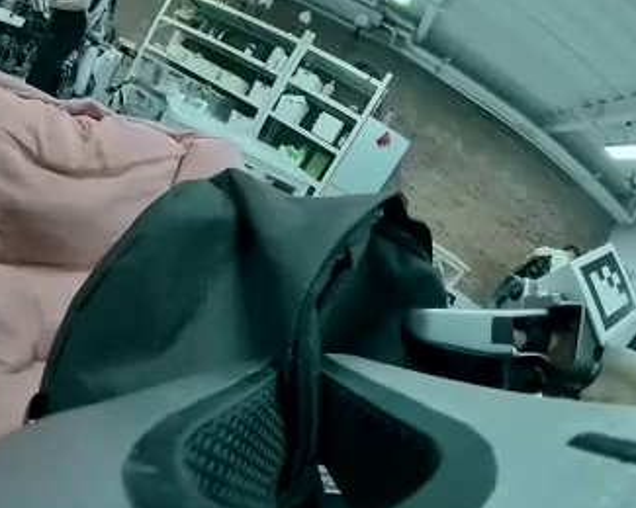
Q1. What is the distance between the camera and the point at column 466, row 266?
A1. 3.89 m

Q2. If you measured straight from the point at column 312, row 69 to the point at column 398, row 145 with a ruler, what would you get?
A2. 1.38 m

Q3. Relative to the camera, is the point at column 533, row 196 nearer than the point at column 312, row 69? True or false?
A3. false

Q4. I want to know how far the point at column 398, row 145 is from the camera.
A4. 3.07 m

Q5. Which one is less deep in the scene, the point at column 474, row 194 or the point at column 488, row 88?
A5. the point at column 488, row 88

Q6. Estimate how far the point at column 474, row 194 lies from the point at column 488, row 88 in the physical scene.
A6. 1.36 m

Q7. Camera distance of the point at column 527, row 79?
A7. 2.63 m

